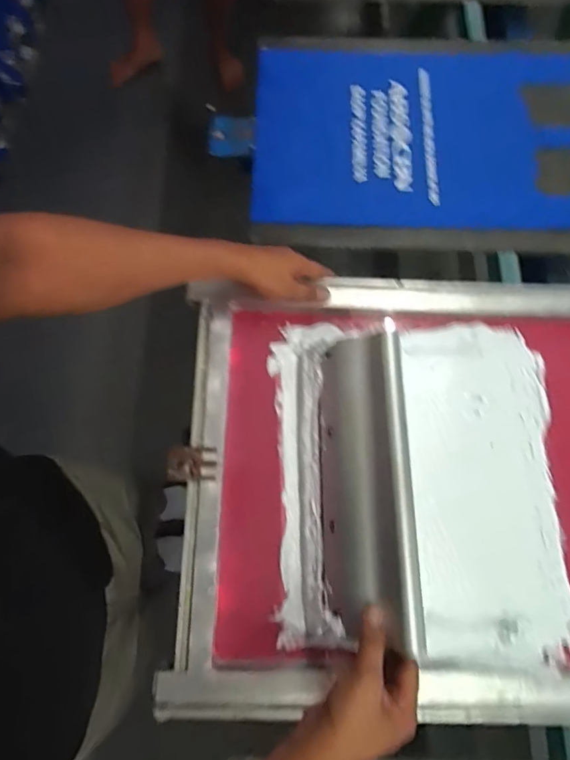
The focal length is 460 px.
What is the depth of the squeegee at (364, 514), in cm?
50.5
